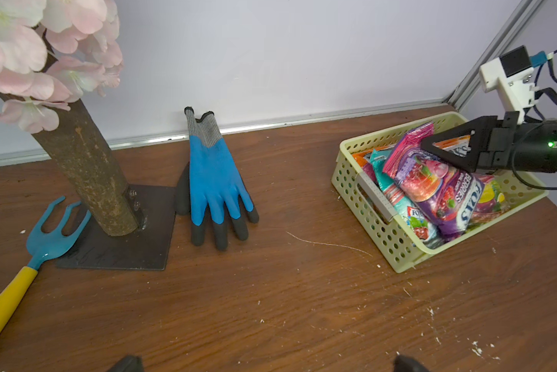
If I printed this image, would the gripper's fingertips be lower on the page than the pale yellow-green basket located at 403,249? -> Yes.
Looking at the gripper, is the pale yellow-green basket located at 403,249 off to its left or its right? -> Right.
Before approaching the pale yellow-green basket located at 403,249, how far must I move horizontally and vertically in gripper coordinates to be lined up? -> Right: 20.0 cm, then down: 12.2 cm.
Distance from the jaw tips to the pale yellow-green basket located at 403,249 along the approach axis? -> Roughly 24.8 cm.
